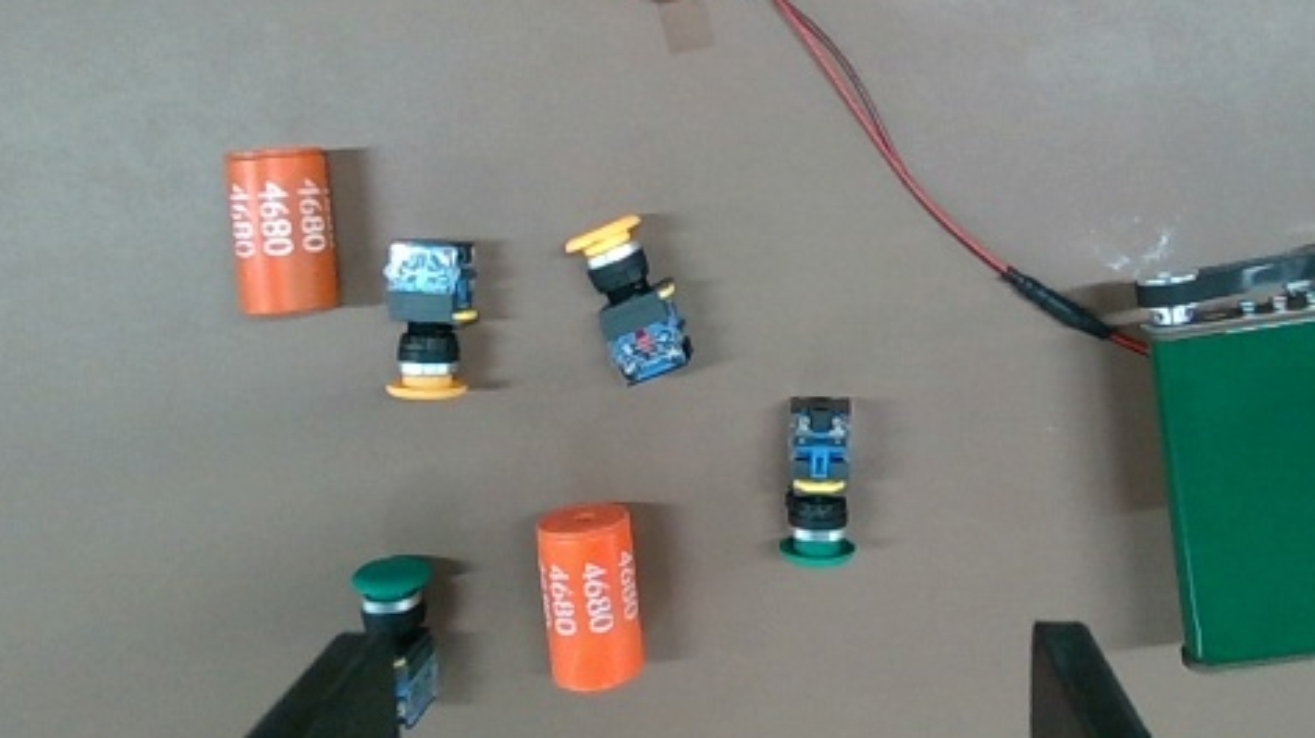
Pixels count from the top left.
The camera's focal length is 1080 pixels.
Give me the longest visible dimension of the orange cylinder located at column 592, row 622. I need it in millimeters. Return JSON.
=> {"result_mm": 87}
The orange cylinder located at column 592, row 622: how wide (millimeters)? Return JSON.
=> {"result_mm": 44}
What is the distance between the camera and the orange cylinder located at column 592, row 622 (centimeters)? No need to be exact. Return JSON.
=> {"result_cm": 52}
